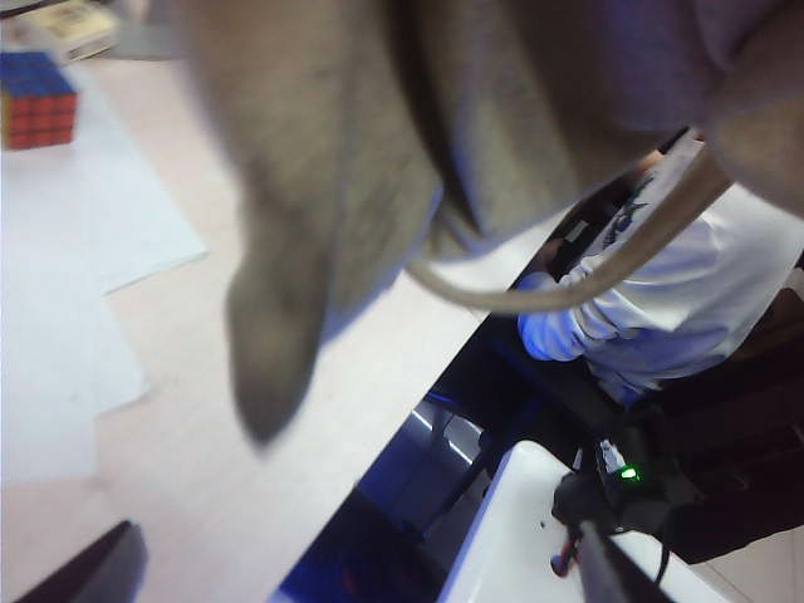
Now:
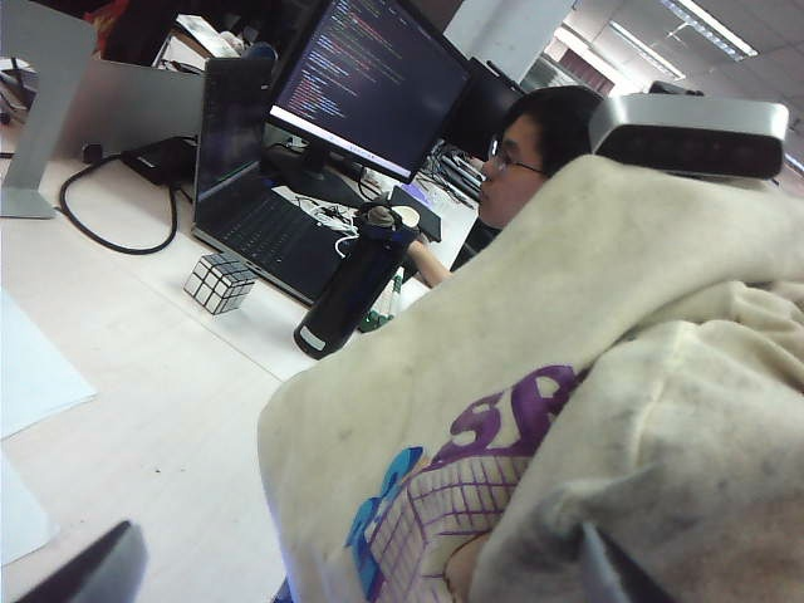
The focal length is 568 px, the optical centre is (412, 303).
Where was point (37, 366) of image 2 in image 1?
[151, 219]
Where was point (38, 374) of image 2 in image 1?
[151, 228]
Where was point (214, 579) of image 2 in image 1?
[297, 454]
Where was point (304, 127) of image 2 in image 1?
out of view
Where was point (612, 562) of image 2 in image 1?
on the gripper
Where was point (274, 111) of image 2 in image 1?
out of view
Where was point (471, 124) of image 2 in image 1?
out of view
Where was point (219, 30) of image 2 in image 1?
out of view
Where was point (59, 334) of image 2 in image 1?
[178, 188]
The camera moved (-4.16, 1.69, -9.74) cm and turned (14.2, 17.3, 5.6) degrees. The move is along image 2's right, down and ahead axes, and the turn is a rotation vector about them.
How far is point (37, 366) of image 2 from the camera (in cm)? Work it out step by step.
Same point in image 1: (151, 219)
Lens distortion: small
Without the rotation = (151, 219) rotated by (-14.2, -17.3, -5.6) degrees = (-101, 400)
Shift in x = -101 - 37 = -138 px
Pixels from centre = -101 - 412 = -513 px
Depth = (focal length · move right - pixels from centre · move ahead) / shift = (568 · (-4.16) - (-513) · (-9.74)) / (-138) = (-2362.88 - 4996.62) / (-138) = -7359.5 / (-138) = 53.3 cm
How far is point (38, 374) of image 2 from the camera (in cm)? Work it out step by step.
Same point in image 1: (151, 228)
Lens distortion: small
Without the rotation = (151, 228) rotated by (-14.2, -17.3, -5.6) degrees = (-101, 411)
Shift in x = -101 - 38 = -139 px
Pixels from centre = -101 - 412 = -513 px
Depth = (focal length · move right - pixels from centre · move ahead) / shift = (568 · (-4.16) - (-513) · (-9.74)) / (-139) = (-2362.88 - 4996.62) / (-139) = -7359.5 / (-139) = 52.9 cm
